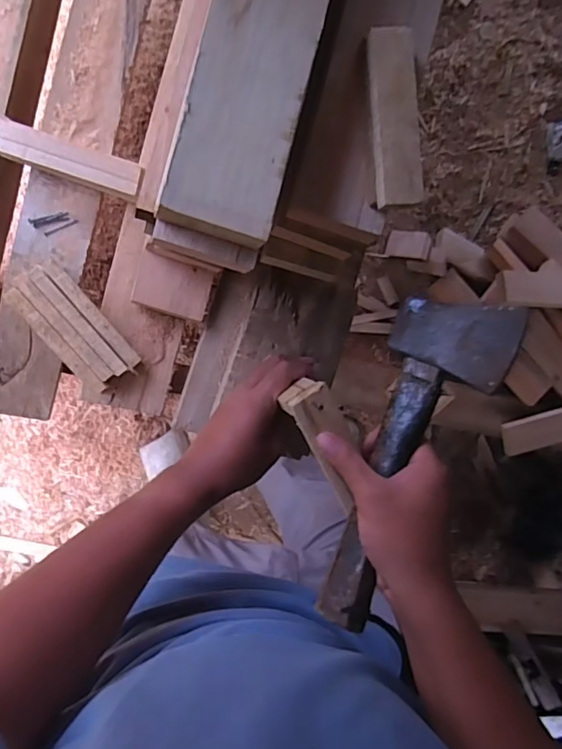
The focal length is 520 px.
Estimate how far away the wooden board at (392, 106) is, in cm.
40.2
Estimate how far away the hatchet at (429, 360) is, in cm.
43.2
